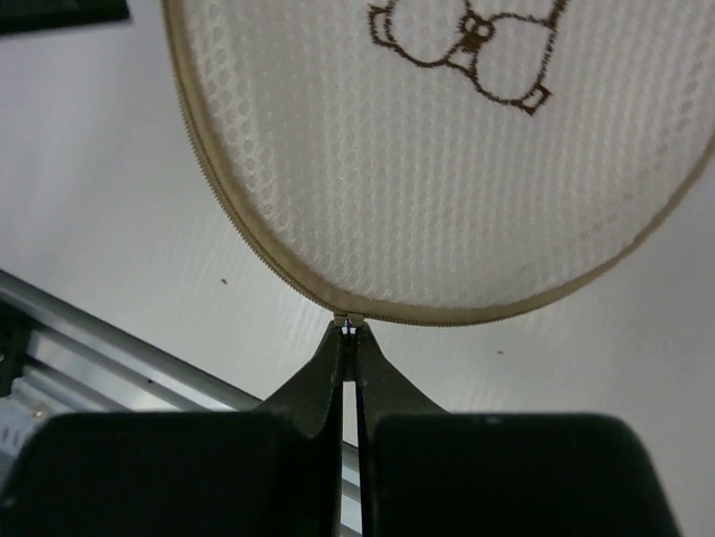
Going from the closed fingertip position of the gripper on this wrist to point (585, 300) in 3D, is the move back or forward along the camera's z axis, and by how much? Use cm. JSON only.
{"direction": "forward", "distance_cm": 7.9}

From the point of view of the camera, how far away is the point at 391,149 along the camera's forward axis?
0.116 m

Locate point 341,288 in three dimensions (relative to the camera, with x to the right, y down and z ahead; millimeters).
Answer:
(-4, 5, 126)

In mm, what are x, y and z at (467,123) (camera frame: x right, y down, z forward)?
(30, -39, 116)

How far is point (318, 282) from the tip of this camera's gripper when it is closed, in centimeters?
3.1

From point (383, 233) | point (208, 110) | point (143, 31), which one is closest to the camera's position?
point (208, 110)

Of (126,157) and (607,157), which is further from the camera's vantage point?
(126,157)

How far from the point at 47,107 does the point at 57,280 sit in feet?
0.405

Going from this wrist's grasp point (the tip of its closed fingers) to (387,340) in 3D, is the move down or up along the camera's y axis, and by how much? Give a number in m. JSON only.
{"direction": "down", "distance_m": 0.021}

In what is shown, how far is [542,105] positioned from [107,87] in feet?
0.955

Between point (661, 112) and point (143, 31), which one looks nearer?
point (661, 112)

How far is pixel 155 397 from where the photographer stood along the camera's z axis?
308 millimetres

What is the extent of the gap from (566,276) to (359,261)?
0.209 feet

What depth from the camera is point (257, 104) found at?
10.5cm

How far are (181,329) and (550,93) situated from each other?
0.263m

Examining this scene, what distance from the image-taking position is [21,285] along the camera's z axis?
1.097 feet

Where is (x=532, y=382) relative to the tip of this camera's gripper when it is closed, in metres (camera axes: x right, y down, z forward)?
(0.099, 0.041, 0.091)

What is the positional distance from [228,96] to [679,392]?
0.824 ft

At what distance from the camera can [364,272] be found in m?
0.126

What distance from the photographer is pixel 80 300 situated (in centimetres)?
31.6

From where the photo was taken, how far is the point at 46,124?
310 millimetres

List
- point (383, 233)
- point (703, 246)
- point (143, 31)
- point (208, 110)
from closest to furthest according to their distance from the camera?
1. point (208, 110)
2. point (383, 233)
3. point (703, 246)
4. point (143, 31)

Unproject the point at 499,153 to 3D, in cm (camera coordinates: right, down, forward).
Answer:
(4.0, -3.2, 12.1)

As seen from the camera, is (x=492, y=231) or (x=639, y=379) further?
(x=639, y=379)

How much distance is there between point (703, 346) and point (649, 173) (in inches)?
5.65

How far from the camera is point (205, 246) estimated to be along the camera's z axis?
0.936 ft

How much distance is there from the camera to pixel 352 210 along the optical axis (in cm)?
12.0
